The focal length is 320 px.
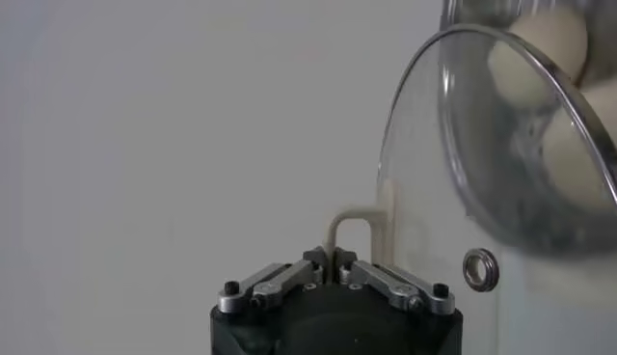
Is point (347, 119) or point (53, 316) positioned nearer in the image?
point (347, 119)

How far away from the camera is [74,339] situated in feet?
2.03

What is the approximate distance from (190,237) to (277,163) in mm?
218

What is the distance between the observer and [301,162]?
0.56m

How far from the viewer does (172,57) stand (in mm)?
557

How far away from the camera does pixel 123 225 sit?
1.969 feet

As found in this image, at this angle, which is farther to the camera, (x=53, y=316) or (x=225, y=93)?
(x=53, y=316)

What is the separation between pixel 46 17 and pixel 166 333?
0.62 meters

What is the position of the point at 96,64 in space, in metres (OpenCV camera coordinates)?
(-0.385, -0.206, 0.566)

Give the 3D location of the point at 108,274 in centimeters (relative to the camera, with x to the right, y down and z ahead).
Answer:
(-39.2, 18.5, 61.0)

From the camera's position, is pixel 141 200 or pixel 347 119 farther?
pixel 141 200

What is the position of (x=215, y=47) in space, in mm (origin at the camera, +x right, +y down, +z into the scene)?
(-165, -228, 551)

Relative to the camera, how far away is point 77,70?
0.57m

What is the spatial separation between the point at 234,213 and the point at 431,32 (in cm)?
47.8

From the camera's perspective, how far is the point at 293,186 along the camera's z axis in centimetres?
57.4

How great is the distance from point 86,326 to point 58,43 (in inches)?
21.12

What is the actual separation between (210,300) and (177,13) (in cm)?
52.5

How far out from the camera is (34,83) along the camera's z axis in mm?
582

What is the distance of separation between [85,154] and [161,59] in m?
0.23

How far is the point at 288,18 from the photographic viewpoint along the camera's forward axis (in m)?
0.54

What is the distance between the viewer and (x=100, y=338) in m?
0.62
